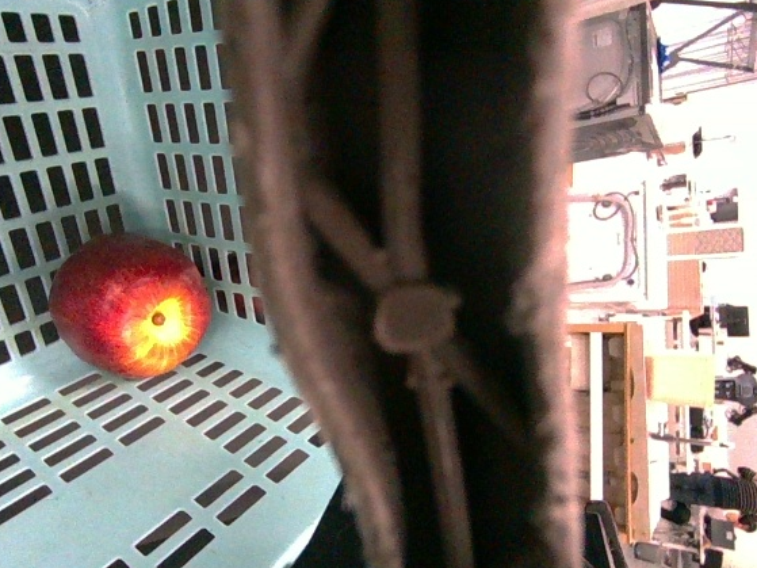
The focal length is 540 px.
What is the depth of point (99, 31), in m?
0.278
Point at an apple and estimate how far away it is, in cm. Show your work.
Location: (130, 307)
Opposite edges: (53, 279), (206, 330)
Size in the image = √((206 − 53)² + (330 − 279)²) = 161 px
Physical size ≈ 8.0 cm
Distance = focal length × physical size / size in the image = 540 × 8.0 / 161 = 26.8 cm
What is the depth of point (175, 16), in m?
0.269
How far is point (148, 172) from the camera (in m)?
0.311
